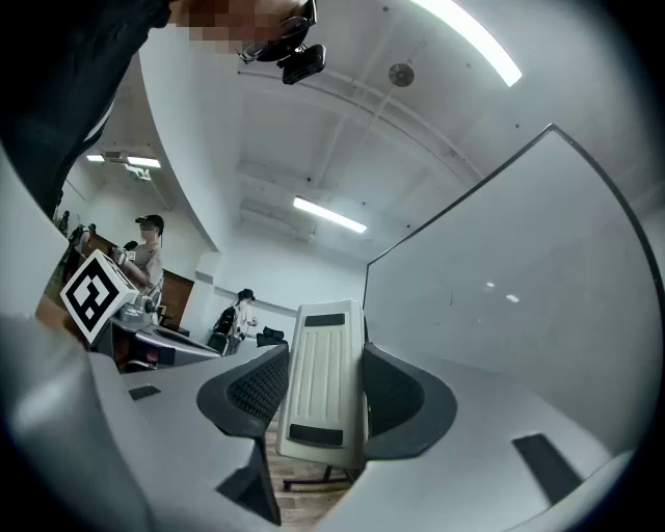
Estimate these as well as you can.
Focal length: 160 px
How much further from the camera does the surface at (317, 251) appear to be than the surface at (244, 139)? From the camera, the surface at (317, 251) is more distant than the surface at (244, 139) by 183 cm.
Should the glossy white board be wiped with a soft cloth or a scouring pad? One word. Cloth
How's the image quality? It's a wide fisheye view with dark corners, strong distortion and some softness near the edges.
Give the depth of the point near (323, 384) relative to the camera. The point near (323, 384) has a depth from the camera of 8 cm.
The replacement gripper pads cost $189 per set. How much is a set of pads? $189 per set
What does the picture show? A fisheye view of a white-walled room with dark gripper jaws in front of a pale ribbed object, a large whiteboard on the right and people in caps on the left.
